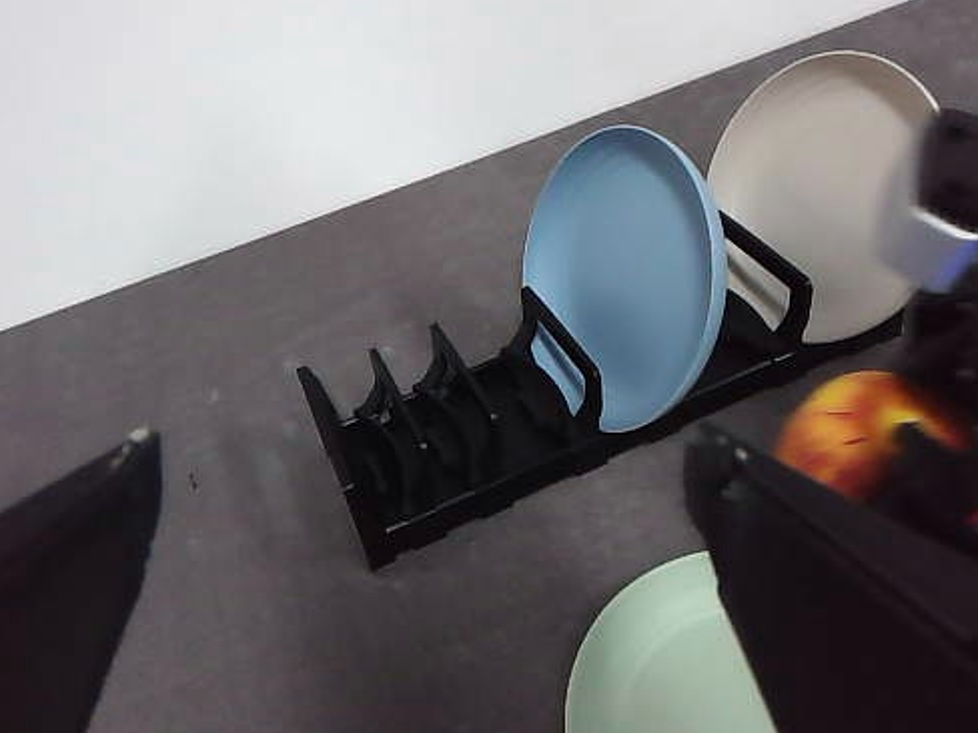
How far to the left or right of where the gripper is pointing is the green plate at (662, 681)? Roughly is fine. From here, 12cm to the right.
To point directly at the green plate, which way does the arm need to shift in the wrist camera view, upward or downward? Down, as the camera sees it.
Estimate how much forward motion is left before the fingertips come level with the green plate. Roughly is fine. I'd say 26cm.
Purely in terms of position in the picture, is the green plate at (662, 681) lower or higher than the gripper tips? In the picture, the green plate at (662, 681) appears lower than the gripper tips.
